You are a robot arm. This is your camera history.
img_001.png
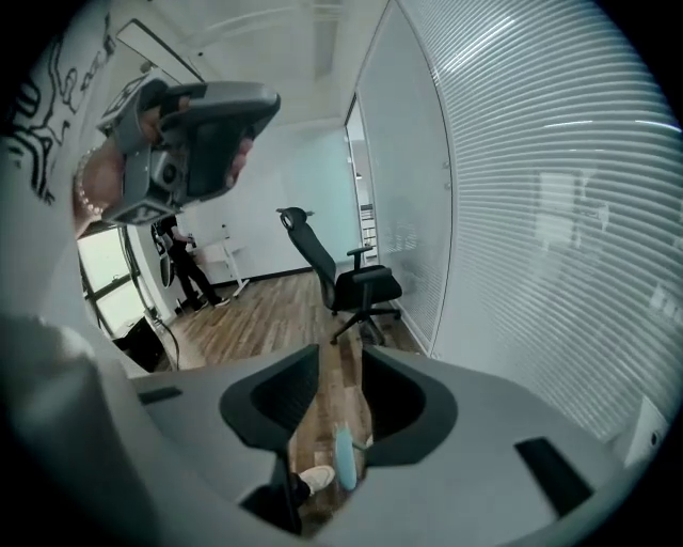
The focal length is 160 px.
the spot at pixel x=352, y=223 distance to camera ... 268 centimetres.
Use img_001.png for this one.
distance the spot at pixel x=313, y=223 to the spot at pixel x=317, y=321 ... 164 centimetres.
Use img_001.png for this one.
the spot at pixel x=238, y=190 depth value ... 227 centimetres.
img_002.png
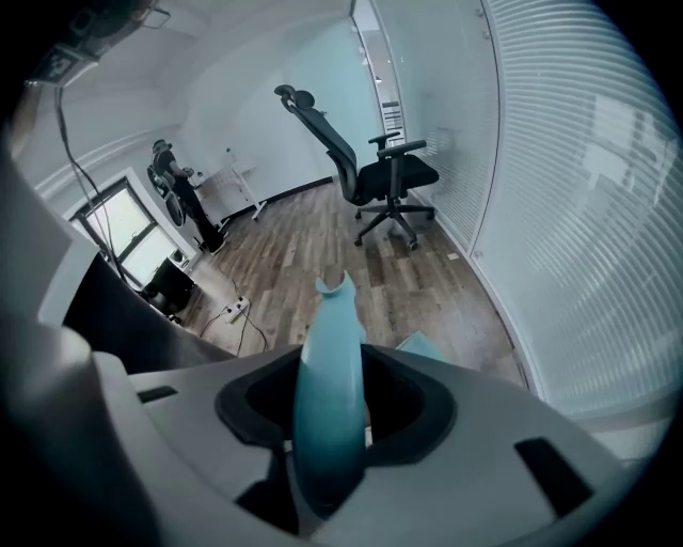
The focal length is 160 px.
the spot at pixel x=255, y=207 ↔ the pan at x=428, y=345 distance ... 328 centimetres.
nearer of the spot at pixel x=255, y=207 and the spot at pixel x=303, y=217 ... The spot at pixel x=303, y=217.
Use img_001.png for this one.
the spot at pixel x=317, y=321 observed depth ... 164 centimetres.
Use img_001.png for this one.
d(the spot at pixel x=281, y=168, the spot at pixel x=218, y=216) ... 140 centimetres.
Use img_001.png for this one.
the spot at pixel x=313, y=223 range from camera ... 261 centimetres.
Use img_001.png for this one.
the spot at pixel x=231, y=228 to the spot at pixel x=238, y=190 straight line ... 66 centimetres.
